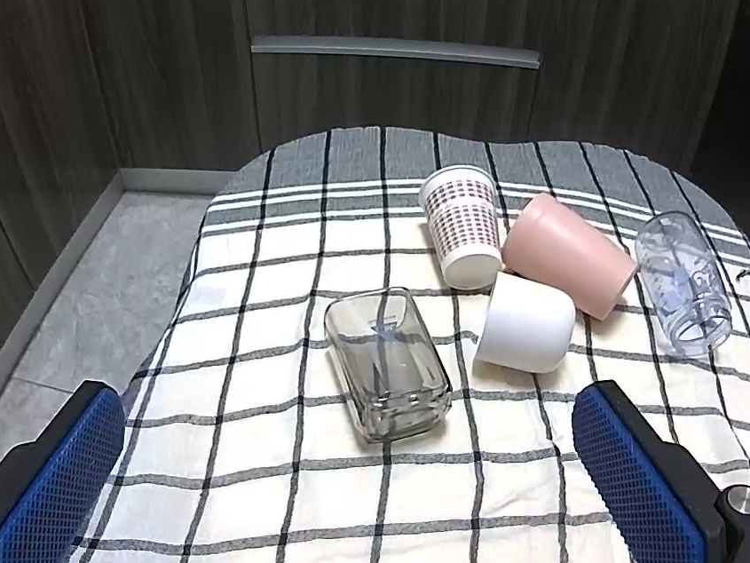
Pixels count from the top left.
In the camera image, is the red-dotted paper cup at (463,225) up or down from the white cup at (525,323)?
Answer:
up
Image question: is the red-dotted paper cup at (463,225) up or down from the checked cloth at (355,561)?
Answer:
up
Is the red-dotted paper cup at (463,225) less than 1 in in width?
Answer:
no
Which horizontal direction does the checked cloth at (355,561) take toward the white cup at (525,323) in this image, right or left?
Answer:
right
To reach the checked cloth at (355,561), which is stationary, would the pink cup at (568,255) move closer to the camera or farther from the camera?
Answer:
closer
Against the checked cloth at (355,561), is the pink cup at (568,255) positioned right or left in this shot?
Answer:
right
